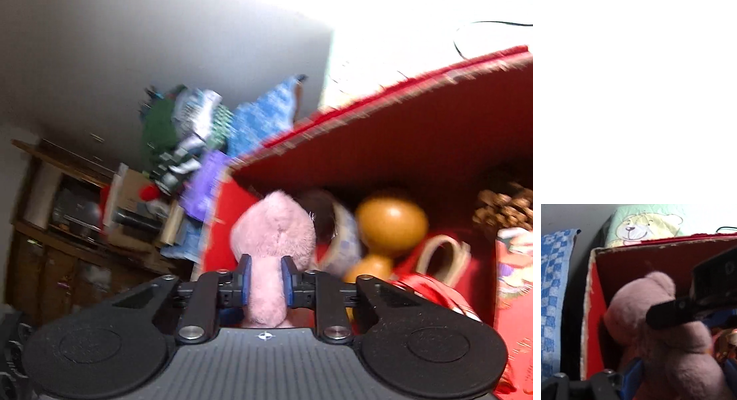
Prompt: am i right that the soft pink plush bear at (677, 348) is further from camera than the open red cardboard box at (597, 301)
Response: no

Prompt: Along the viewing direction, how far away is pixel (587, 360)? Reply in plain English.
Response: The camera depth at pixel (587, 360) is 14.3 centimetres.

Prompt: How distant is the open red cardboard box at (597, 301) from pixel (613, 211)? Reply in plain English.
Response: Going straight from pixel (613, 211) to the open red cardboard box at (597, 301) covers 47.3 centimetres.

